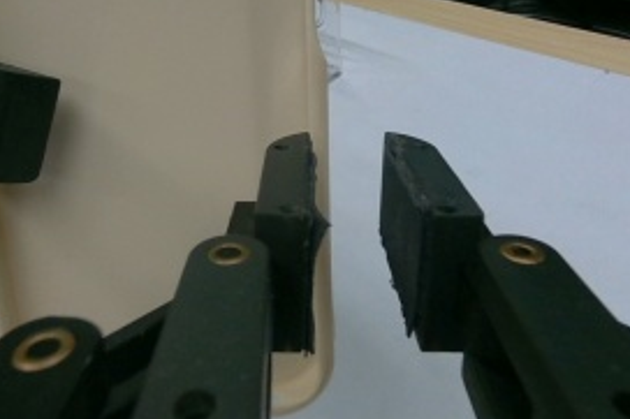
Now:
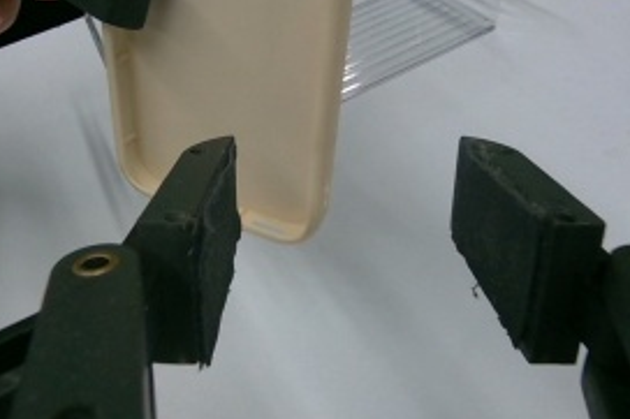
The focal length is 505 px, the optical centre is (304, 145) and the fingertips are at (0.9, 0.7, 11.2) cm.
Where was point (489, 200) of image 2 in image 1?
[398, 194]
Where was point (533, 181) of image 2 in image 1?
[433, 174]
